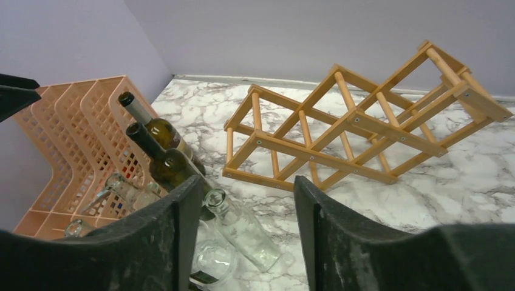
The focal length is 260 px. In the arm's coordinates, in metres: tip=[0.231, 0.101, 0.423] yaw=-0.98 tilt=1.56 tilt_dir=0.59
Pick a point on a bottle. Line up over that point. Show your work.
Bottle: at (163, 133)
Spot straight below the gripper: below the image
Offset right in the image ~ -0.259 m
Offset up in the image ~ 0.294 m
Image right, in the arm's axes = (cos(yaw), sin(yaw)) = (cos(-0.98), sin(-0.98)) = (0.557, -0.830)
Image up, in the arm's axes = (-sin(yaw), cos(yaw)) = (0.830, 0.557)
Move = offset right * image right + offset up * image up = -0.259 * (0.557, -0.830) + 0.294 * (0.830, 0.557) = (0.100, 0.379) m
New position = tip + move = (0.231, 0.101) + (0.100, 0.379) = (0.331, 0.480) m
Length of the move = sqrt(0.100**2 + 0.379**2) = 0.392 m
Lined up already (within 0.02 m)? 0.392 >= 0.02, so no
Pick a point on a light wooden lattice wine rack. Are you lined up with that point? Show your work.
Light wooden lattice wine rack: at (460, 89)
Spot straight below the gripper: below the image
Offset right in the image ~ 0.249 m
Offset up in the image ~ 0.209 m
Image right, in the arm's axes = (cos(yaw), sin(yaw)) = (cos(-0.98), sin(-0.98)) = (0.557, -0.830)
Image up, in the arm's axes = (-sin(yaw), cos(yaw)) = (0.830, 0.557)
Move = offset right * image right + offset up * image up = 0.249 * (0.557, -0.830) + 0.209 * (0.830, 0.557) = (0.312, -0.090) m
New position = tip + move = (0.231, 0.101) + (0.312, -0.090) = (0.543, 0.011) m
Length of the move = sqrt(0.312**2 + (-0.090)**2) = 0.325 m
Lined up (within 0.02 m)? 0.325 >= 0.02, so no
